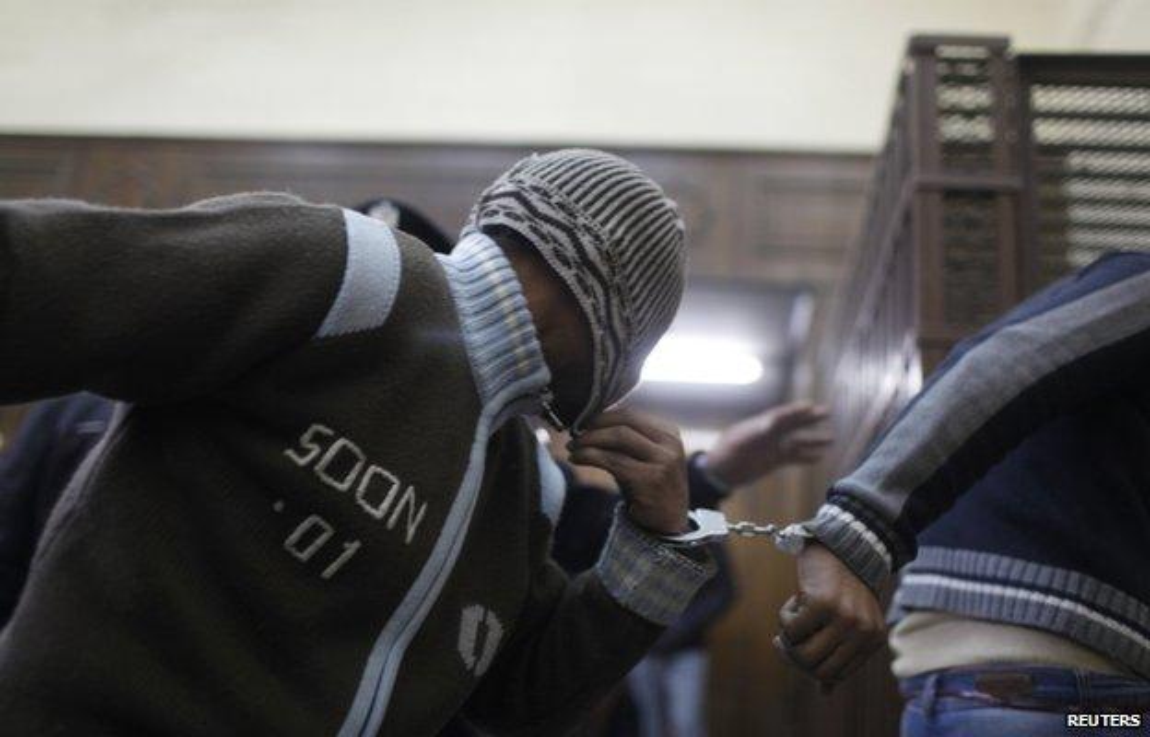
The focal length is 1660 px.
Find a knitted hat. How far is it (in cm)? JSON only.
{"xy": [599, 253], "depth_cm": 143.5}
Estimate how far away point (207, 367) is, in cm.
126.3
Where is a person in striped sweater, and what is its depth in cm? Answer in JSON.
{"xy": [1005, 522], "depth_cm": 151.5}
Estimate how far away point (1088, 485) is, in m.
1.511
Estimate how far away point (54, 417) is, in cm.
176.0
